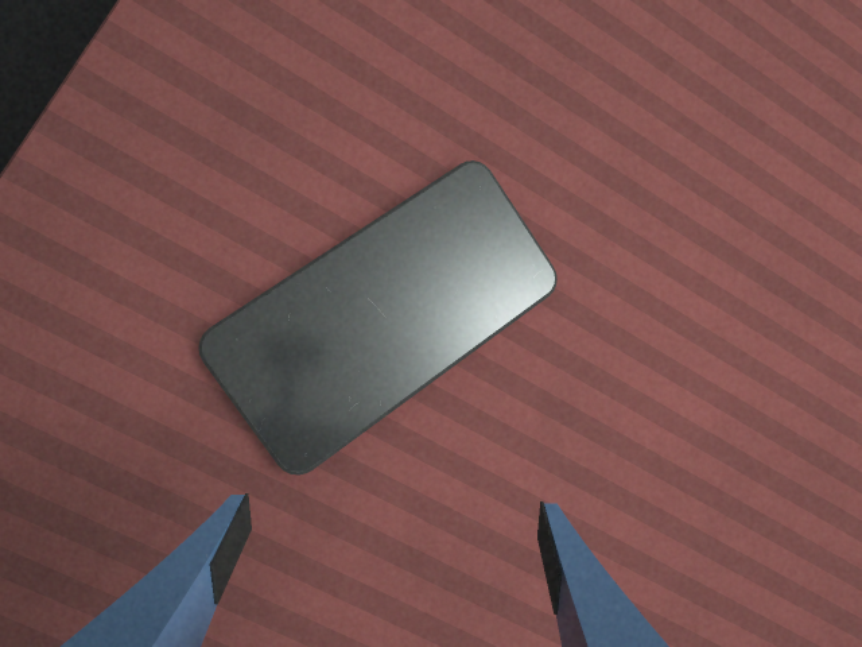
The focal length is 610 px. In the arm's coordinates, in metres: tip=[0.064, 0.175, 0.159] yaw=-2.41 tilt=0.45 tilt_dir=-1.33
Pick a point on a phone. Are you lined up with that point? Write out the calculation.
Phone: at (377, 317)
Spot straight below the gripper: (351, 443)
Gap right in the image: about 0.010 m
Gap up in the image: about 0.059 m
Image right, in the arm's axes = (cos(yaw), sin(yaw)) = (cos(-2.41), sin(-2.41)) = (-0.744, -0.668)
Image up, in the arm's axes = (-sin(yaw), cos(yaw)) = (0.668, -0.744)
Move = gap right * image right + gap up * image up = 0.010 * (-0.744, -0.668) + 0.059 * (0.668, -0.744) = (0.032, -0.051) m
New position = tip + move = (0.064, 0.175) + (0.032, -0.051) = (0.096, 0.124) m
Length of the move = sqrt(0.032^2 + (-0.051)^2) = 0.060 m
Lined up (within 0.02 m)? 0.060 >= 0.02, so no
